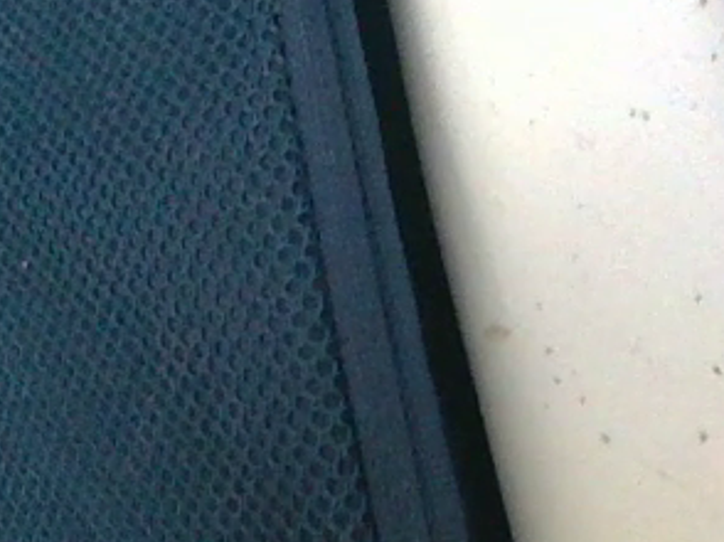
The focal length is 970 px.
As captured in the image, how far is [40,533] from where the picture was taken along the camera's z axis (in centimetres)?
10.4

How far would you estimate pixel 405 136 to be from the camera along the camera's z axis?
9.5cm

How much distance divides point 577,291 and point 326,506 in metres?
0.030

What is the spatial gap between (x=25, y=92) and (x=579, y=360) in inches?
2.62

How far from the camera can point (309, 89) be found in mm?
92

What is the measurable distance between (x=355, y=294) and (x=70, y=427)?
0.037 m

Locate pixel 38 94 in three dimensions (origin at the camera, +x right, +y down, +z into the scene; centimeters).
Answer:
(-3.5, -1.9, 10.6)

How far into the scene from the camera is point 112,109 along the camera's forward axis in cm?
10.2

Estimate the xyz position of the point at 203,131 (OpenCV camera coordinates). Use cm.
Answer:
(-1.6, -1.4, 9.8)

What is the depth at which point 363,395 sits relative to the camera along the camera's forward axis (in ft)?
0.289

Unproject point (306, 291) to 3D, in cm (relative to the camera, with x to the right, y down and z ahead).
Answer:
(-0.5, 0.2, 9.1)

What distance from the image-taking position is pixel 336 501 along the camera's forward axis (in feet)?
0.289

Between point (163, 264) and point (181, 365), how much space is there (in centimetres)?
1.0

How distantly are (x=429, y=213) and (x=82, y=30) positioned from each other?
4.2 cm

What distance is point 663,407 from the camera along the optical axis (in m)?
0.078

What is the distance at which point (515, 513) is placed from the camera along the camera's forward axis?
0.288ft

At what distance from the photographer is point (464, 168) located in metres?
0.087

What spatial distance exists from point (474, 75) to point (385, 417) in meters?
0.031
